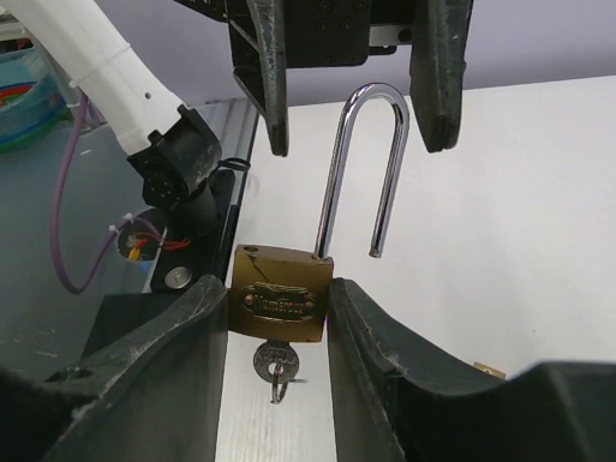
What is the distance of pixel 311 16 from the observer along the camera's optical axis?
19.8 centimetres

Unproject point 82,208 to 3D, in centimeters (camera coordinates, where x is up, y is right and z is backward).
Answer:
(3.2, -31.4, -64.0)

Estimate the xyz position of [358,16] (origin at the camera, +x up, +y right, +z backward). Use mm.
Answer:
(91, 21, -198)

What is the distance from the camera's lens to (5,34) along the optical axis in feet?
3.757

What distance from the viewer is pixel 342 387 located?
112 millimetres

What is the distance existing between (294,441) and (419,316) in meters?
0.163

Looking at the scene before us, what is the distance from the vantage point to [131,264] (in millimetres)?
556

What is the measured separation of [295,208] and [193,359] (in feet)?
1.633

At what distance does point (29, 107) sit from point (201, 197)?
0.403 meters

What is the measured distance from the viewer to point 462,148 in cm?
61.9

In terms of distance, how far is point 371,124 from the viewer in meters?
0.680

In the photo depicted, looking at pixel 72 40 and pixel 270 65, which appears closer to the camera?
pixel 270 65

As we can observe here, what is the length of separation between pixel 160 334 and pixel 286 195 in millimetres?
515

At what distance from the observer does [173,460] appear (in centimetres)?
7.3

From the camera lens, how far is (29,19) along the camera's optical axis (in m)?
0.393

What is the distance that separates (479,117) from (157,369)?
66.8cm

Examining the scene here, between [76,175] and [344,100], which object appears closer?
[76,175]

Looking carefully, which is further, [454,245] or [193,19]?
[193,19]

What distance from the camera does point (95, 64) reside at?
0.417 meters

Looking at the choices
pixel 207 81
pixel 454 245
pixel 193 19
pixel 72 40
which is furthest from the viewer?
pixel 207 81

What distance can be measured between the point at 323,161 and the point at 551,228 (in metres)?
0.285

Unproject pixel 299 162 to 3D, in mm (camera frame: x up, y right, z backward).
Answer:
(93, -12, -642)

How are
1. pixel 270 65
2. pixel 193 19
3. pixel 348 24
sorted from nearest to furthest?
pixel 270 65, pixel 348 24, pixel 193 19
